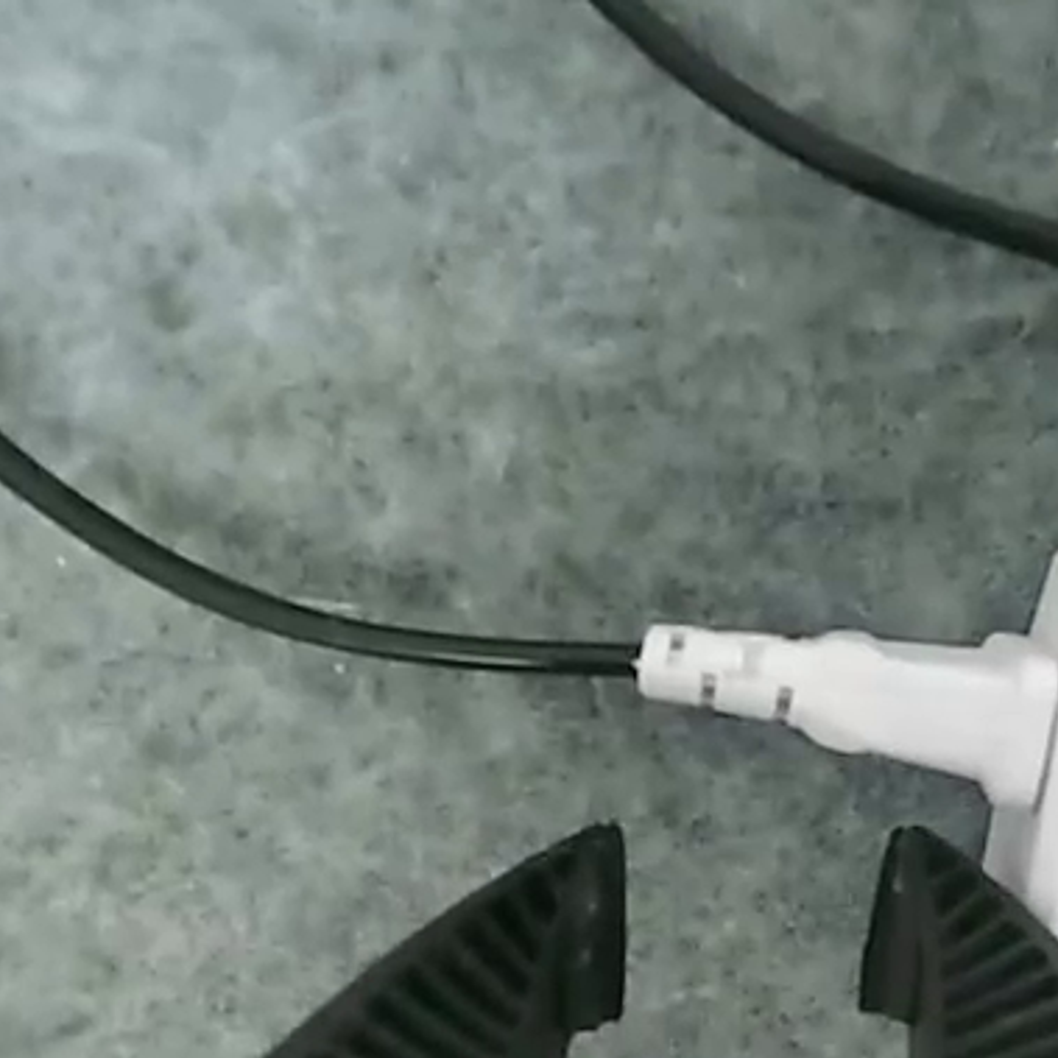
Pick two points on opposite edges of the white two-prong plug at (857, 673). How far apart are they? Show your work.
True size ≈ 3.4 cm
Endpoints: (705, 628), (1047, 731)
Size in pixels = √((1047 − 705)² + (731 − 628)²) = 357 px
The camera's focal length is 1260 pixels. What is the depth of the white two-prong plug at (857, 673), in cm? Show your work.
Distance from the camera = focal length × true size ÷ size in pixels = 1260 × 3.4 ÷ 357 = 12.0 cm
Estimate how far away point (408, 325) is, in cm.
12.9
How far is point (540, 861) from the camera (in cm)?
11.9
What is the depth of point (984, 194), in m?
0.126
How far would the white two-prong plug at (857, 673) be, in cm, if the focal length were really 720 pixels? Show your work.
Distance from the camera = focal length × true size ÷ size in pixels = 720 × 3.4 ÷ 357 = 6.9 cm
